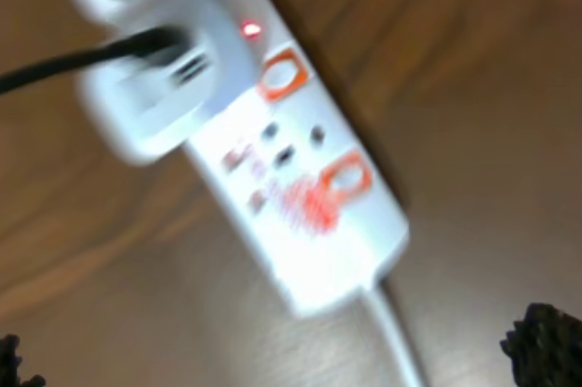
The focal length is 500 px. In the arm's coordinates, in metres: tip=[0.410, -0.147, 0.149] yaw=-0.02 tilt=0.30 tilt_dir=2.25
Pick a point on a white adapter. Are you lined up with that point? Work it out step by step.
White adapter: pixel (241, 65)
Going straight down, the gripper lands at: (308, 202)
Error right in the image ≈ -0.024 m
Error up in the image ≈ 0.060 m
Image right, in the arm's axes = (cos(yaw), sin(yaw)) = (cos(-0.02), sin(-0.02)) = (1.000, -0.020)
Image up, in the arm's axes = (-sin(yaw), cos(yaw)) = (0.020, 1.000)
Move = error right · image right + error up · image up = -0.024 · (1.000, -0.020) + 0.060 · (0.020, 1.000) = (-0.023, 0.060) m
Target = tip + move = (0.410, -0.147) + (-0.023, 0.060) = (0.387, -0.087) m
Distance to move = √((-0.023)² + 0.060²) = 0.064 m
Lined up (within 0.02 m)? 0.064 ≥ 0.02, so no
